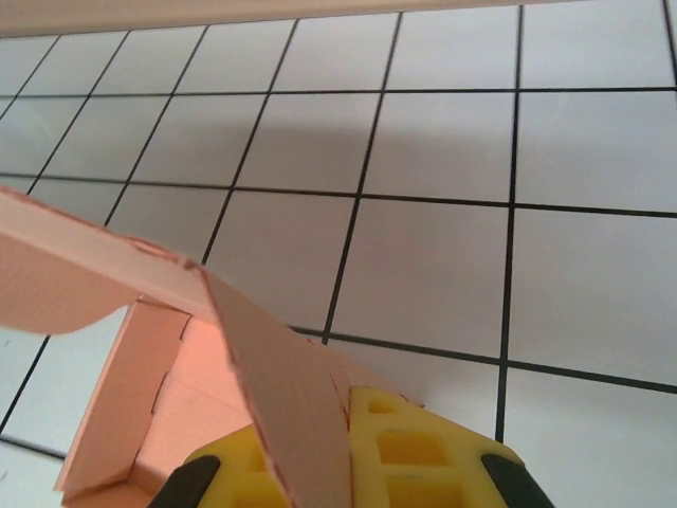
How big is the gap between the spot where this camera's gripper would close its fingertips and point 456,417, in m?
0.143

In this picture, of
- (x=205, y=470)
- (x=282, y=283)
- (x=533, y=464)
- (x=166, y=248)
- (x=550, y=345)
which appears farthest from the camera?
(x=166, y=248)

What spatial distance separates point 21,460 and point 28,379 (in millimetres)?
53

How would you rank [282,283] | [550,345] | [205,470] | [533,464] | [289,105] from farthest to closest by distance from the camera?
[289,105] → [282,283] → [550,345] → [533,464] → [205,470]

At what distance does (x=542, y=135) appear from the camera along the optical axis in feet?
0.920

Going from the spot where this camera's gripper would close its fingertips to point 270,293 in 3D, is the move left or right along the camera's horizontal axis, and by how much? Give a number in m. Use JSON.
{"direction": "left", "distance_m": 0.046}

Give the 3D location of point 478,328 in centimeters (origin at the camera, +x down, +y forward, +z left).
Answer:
(3.9, 23.3, -7.8)

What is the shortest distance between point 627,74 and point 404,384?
264mm

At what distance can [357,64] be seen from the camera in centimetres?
35.2

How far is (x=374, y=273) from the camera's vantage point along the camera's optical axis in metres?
0.261

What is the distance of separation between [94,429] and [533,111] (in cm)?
33.3

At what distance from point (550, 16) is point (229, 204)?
11.58 inches

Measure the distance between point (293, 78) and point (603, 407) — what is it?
0.325m

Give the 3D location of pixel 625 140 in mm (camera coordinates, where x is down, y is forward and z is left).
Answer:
(-76, 266, -185)

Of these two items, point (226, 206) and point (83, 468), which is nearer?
point (83, 468)

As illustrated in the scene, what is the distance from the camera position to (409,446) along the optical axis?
7.1 centimetres

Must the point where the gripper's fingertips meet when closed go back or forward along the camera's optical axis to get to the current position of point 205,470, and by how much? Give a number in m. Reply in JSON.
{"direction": "back", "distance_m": 0.032}

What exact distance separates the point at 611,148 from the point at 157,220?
32.2cm

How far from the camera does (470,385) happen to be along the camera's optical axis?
0.722ft

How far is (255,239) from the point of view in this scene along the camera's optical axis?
0.292 metres

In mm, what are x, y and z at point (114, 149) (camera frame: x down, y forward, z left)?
(-97, 370, 199)

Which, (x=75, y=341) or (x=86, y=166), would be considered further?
(x=86, y=166)

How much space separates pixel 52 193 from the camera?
1.184 ft

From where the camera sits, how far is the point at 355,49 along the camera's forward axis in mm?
361

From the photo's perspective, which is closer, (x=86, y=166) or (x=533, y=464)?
(x=533, y=464)

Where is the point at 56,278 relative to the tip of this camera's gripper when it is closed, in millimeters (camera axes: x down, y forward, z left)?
(-27, 67, 111)

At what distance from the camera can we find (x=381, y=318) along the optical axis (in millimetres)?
247
